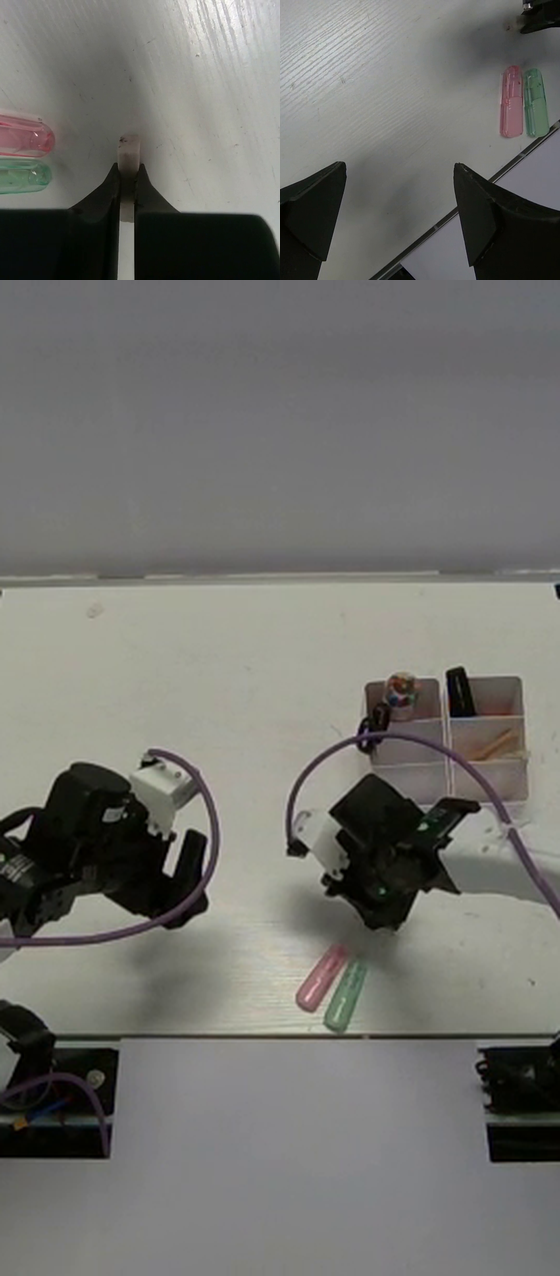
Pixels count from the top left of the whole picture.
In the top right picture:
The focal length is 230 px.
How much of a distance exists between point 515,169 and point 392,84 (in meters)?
0.194

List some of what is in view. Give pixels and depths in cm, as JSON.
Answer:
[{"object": "pink eraser", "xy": [510, 102], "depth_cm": 28.1}]

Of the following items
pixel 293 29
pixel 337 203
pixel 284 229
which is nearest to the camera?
pixel 284 229

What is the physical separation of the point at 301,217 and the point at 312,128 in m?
0.162

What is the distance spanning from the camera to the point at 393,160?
0.853ft

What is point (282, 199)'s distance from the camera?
0.082 m

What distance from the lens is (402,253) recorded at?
0.281 meters

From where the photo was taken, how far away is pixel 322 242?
109 millimetres

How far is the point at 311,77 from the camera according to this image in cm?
22.3

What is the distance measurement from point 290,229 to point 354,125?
6.72 inches

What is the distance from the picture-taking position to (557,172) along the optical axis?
330 mm

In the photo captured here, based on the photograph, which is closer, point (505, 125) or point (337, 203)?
point (337, 203)

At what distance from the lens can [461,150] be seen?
28.3 cm

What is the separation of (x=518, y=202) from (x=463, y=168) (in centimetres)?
4.7

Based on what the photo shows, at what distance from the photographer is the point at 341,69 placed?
230 mm

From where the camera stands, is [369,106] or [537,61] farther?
[537,61]

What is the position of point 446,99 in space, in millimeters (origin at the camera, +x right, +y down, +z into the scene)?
(30, -47, 268)

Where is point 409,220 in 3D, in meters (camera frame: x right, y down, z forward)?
(-0.013, 0.098, 0.277)
